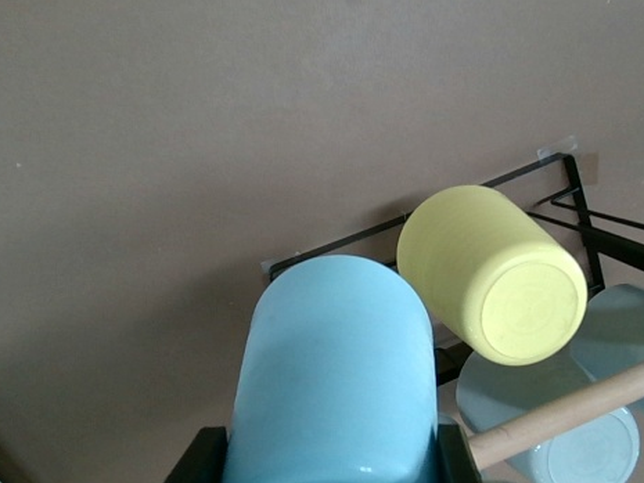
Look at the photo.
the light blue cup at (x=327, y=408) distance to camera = 0.131 m
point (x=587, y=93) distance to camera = 0.371 m
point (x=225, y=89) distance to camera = 0.342 m
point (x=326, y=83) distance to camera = 0.348 m
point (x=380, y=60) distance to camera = 0.349 m
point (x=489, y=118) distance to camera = 0.366 m
